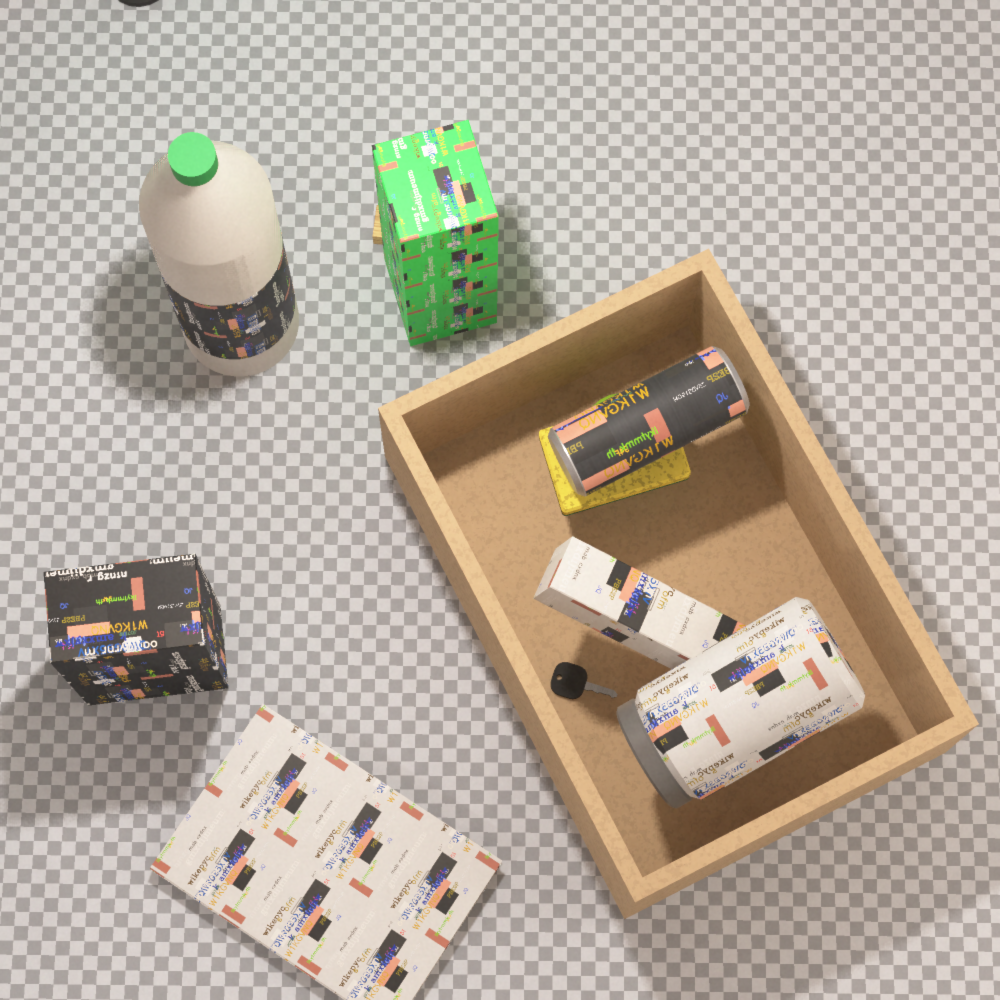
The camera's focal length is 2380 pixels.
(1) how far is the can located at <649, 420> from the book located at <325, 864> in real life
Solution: 0.38 metres
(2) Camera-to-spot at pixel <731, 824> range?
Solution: 1.69 metres
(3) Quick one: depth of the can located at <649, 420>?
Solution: 1.62 metres
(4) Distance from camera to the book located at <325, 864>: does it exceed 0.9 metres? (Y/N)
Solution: Y
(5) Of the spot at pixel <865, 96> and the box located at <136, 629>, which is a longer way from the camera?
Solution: the spot at pixel <865, 96>
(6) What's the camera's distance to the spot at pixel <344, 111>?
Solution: 1.83 metres
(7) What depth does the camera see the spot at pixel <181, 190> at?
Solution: 1.51 metres
